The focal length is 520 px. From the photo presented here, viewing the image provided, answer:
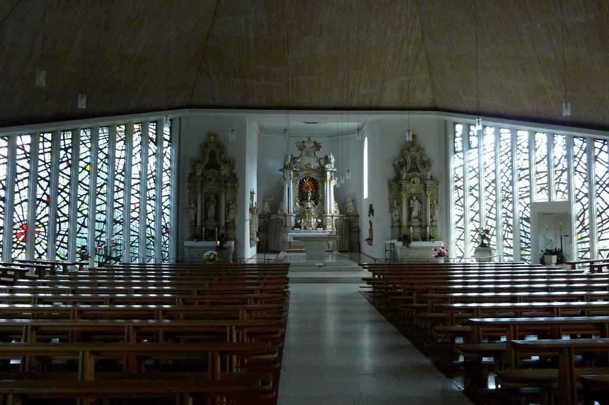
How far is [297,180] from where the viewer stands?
2545 centimetres

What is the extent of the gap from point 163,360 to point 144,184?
1499 centimetres

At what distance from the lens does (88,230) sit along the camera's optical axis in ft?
55.9

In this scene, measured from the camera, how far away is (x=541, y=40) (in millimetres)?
12430

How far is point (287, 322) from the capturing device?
784 cm

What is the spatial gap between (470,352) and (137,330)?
2778mm

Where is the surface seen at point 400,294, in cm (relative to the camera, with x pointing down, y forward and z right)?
(166, 934, 173)

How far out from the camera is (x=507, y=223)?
18.4 m

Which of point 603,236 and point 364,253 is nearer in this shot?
point 603,236

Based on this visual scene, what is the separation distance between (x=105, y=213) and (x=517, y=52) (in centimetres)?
1371

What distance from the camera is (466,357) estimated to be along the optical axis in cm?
473

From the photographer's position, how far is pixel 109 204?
58.0 ft

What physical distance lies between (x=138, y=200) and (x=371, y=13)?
33.7 ft

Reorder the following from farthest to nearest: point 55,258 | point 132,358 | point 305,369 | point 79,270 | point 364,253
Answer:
point 364,253 > point 55,258 > point 79,270 > point 305,369 > point 132,358

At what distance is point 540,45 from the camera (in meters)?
12.7

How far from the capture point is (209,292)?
24.4 feet

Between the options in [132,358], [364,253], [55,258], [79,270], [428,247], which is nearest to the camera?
[132,358]

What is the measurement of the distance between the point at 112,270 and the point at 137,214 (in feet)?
26.9

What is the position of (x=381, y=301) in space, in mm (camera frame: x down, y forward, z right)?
(1928, 10055, 1495)

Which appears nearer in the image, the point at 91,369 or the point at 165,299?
the point at 91,369

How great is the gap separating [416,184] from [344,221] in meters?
6.41

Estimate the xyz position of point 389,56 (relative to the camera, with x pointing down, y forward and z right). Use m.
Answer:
(-4.69, 16.66, 2.73)
